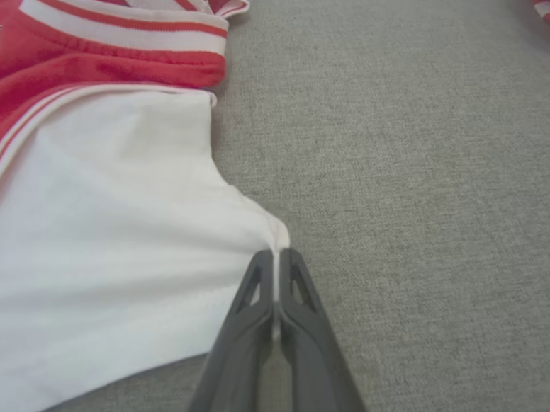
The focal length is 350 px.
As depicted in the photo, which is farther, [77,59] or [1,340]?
[77,59]

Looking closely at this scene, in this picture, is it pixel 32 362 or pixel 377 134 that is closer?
pixel 32 362

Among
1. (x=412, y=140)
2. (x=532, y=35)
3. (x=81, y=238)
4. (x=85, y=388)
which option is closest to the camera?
(x=85, y=388)

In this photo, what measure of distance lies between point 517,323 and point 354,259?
55mm

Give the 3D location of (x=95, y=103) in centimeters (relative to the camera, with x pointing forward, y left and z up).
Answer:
(14.5, 7.1, 4.0)

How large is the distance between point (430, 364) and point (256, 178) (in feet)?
0.31

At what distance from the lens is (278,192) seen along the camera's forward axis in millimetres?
140

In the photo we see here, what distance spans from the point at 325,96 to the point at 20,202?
0.14 meters

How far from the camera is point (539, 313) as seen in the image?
0.10 metres

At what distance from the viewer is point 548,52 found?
0.20m

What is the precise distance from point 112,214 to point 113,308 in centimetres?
3.3

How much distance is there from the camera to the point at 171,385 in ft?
0.32

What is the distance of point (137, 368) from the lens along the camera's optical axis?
0.330 feet

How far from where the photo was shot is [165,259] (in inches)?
4.59

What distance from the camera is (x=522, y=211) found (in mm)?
128

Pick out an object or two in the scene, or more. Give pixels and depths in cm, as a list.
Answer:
- white sleeve (69,252): 11.8 cm

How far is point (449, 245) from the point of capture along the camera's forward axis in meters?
0.12

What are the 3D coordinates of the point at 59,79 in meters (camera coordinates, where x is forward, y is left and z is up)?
(0.159, 0.093, 0.054)
